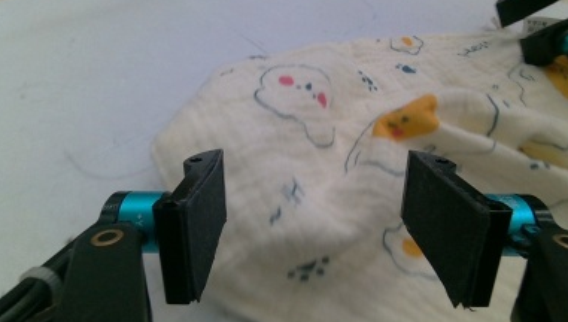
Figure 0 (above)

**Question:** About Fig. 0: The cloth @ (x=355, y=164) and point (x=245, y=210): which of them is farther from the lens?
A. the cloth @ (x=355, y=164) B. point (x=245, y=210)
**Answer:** A. the cloth @ (x=355, y=164)

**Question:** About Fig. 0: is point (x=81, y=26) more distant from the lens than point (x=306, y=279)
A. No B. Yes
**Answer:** B. Yes

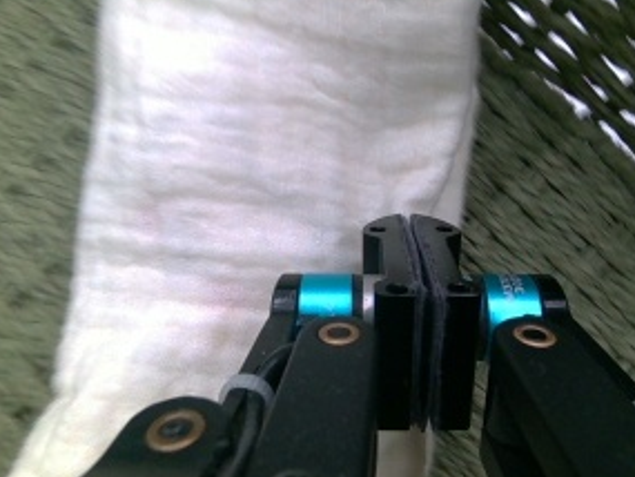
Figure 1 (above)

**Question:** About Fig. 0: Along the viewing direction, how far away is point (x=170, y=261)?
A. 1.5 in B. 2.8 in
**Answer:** B. 2.8 in

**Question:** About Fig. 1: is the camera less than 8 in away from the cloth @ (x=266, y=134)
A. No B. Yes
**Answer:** B. Yes

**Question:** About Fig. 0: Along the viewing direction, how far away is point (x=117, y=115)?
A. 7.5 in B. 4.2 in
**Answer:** A. 7.5 in

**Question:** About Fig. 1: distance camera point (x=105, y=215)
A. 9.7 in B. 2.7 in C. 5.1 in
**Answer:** C. 5.1 in

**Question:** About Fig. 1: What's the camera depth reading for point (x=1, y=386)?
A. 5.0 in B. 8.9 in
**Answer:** A. 5.0 in

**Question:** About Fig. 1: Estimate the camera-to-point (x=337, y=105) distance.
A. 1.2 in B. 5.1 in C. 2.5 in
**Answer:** B. 5.1 in

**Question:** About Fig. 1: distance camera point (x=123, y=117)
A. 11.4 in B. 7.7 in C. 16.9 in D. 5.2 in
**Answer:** D. 5.2 in

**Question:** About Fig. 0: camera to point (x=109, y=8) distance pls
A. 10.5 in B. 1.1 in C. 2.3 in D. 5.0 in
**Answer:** A. 10.5 in

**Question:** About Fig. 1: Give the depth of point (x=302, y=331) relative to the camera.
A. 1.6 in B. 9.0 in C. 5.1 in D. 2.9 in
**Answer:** D. 2.9 in

